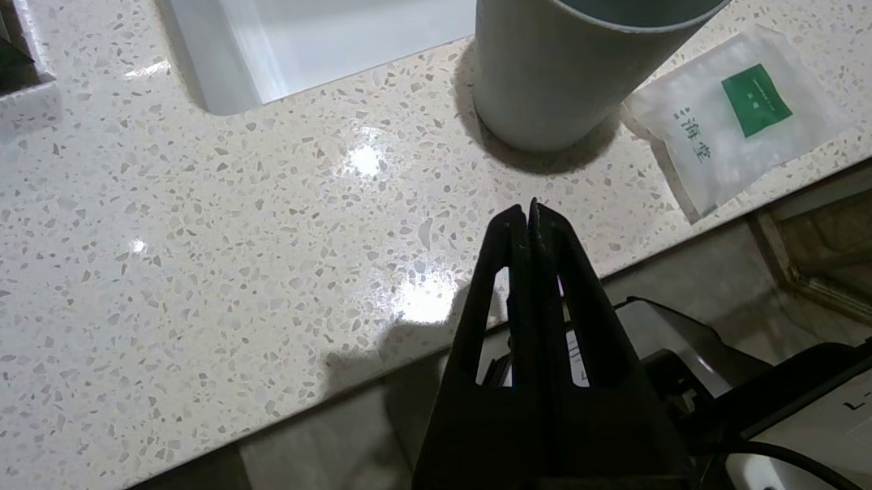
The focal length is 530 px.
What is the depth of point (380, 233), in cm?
22.6
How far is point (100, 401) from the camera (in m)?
0.203
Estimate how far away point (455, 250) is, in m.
0.228
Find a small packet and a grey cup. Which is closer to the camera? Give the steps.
Small packet: at (740, 112), depth: about 24.3 cm
Grey cup: at (568, 41), depth: about 14.2 cm
Compare the depths: 14.2 < 24.3
Closer to the camera: grey cup
